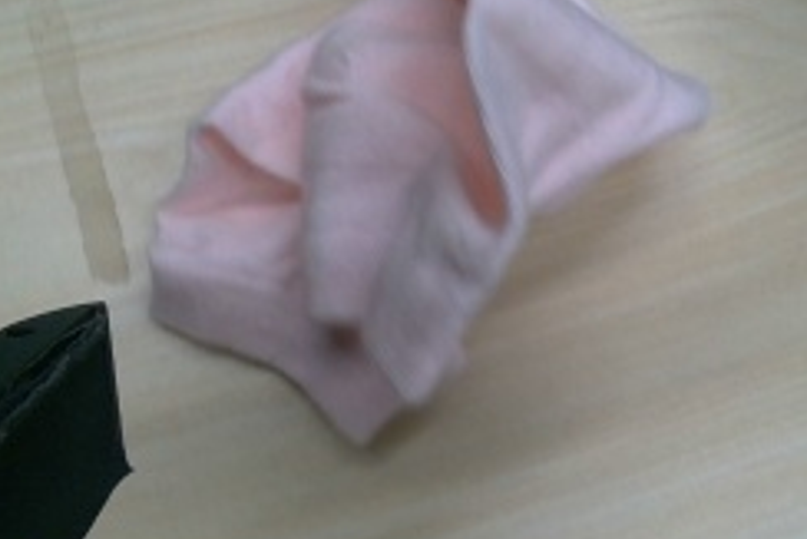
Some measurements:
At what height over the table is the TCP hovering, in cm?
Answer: Roughly 6.5cm.
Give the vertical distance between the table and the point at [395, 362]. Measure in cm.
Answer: Roughly 1.6cm.
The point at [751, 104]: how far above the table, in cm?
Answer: Roughly 0.0cm.
